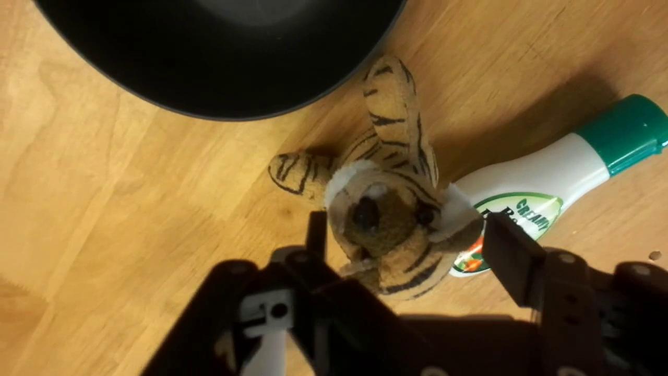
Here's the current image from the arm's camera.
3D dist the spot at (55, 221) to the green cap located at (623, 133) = 37.8cm
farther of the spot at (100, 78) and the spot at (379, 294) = the spot at (100, 78)
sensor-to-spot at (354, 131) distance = 24.8cm
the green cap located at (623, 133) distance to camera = 21.1cm
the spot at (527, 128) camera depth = 24.5cm
